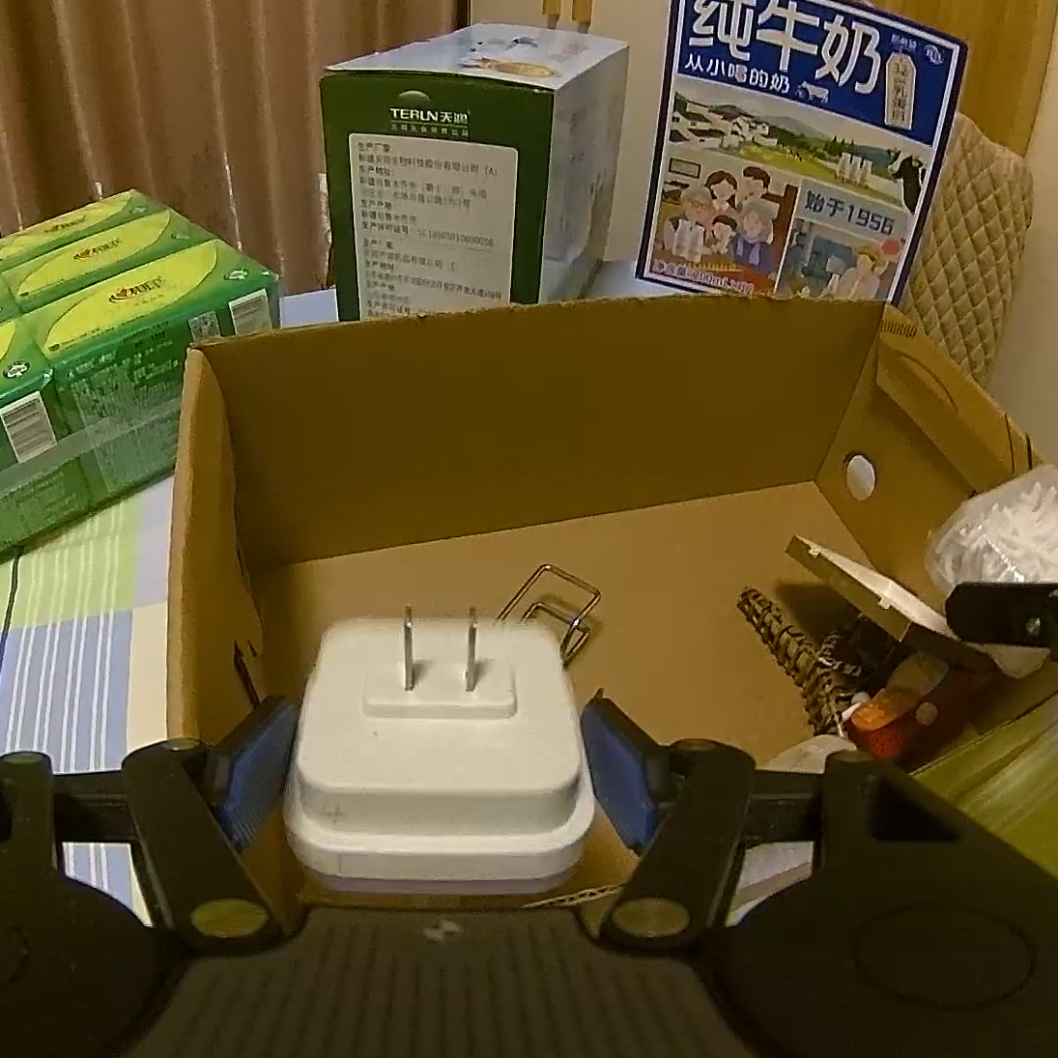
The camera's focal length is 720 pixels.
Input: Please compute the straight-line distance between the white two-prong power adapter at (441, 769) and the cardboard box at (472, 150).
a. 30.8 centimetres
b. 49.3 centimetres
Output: a
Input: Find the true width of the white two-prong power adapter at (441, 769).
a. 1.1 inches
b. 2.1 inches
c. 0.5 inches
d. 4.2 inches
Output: b
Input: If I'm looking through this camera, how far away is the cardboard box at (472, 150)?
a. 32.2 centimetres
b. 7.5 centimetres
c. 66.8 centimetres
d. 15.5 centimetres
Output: a
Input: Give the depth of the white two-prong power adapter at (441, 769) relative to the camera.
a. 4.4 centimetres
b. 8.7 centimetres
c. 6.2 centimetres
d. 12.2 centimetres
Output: d
